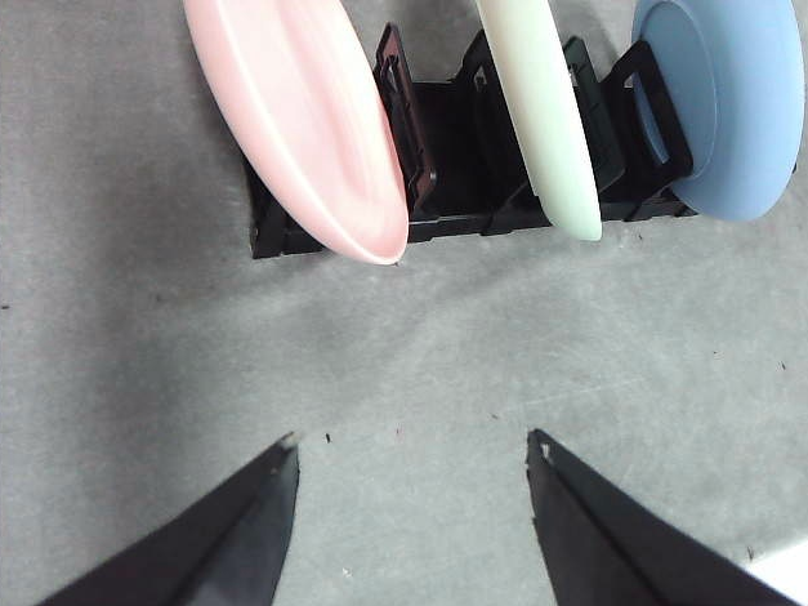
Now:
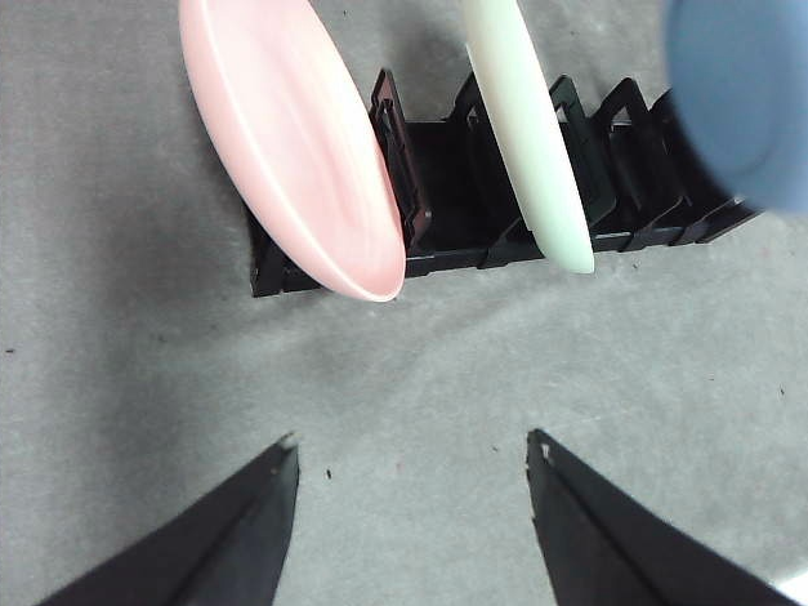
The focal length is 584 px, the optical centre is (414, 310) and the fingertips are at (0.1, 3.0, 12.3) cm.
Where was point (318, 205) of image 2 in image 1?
[321, 164]
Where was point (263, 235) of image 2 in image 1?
[264, 192]
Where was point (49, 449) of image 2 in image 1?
[46, 406]
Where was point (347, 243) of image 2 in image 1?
[349, 203]
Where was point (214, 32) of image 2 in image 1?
out of view
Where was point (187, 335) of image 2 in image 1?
[186, 296]
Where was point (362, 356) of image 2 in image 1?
[363, 321]
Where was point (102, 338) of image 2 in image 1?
[99, 296]
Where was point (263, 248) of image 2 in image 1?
[264, 206]
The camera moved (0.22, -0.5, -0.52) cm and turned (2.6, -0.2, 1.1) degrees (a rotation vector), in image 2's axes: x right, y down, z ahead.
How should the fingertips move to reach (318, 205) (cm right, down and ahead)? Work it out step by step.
Match in image 1: (321, 164)
Lens distortion: small
With the camera's turn undone = (321, 164) rotated by (-2.6, 0.2, -1.1) degrees = (322, 194)
Disparity in y = 194 - 205 = -11 px
Pixels from centre = 194 - 310 = -116 px
Depth = (focal length × move down - pixels from centre × move ahead) / disparity = (584 × (-0.5) - (-116) × (-0.52)) / (-11) = (-292 - 60.32) / (-11) = -352.32 / (-11) = 32.0 cm
Right of the camera = (x - centre x) × depth / focal length = (318 - 414) × 32.0 / 584 = -5.3 cm
Down from the camera = (y - centre y) × depth / focal length = (205 - 310) × 32.0 / 584 = -5.8 cm
Offset = (right, down, depth) - fingertips = (-5.3, -5.8, 32.0) - (0.1, 3.0, 12.3) = (-5.4, -8.8, 19.7) cm
Between the fingers? no
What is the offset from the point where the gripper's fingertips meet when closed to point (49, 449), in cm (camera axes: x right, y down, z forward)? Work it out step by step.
Match in image 1: (46, 406)
Lens distortion: small
With the camera's turn undone = (46, 406) rotated by (-2.6, 0.2, -1.1) degrees = (48, 440)
Disparity in y = 440 - 449 = -9 px, too small to triangulate
Depth ≈ 29.9 cm
Right of the camera = (x - centre x) × depth / focal length = (49 - 414) × 29.9 / 584 = -18.7 cm
Down from the camera = (y - centre y) × depth / focal length = (449 - 310) × 29.9 / 584 = 7.1 cm
Offset = (right, down, depth) - fingertips = (-18.7, 7.1, 29.9) - (0.1, 3.0, 12.3) = (-18.8, 4.1, 17.6) cm
Between the fingers? no
